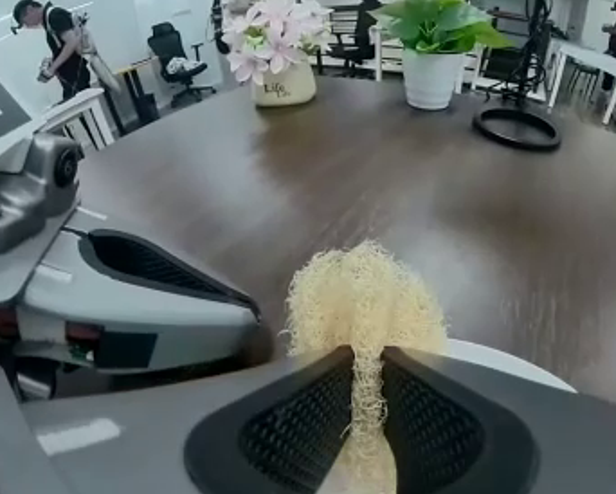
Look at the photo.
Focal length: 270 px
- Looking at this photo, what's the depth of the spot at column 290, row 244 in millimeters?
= 221
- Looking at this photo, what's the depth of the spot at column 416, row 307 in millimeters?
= 108
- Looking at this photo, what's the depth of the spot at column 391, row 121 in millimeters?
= 368
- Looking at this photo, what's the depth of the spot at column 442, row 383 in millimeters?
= 71
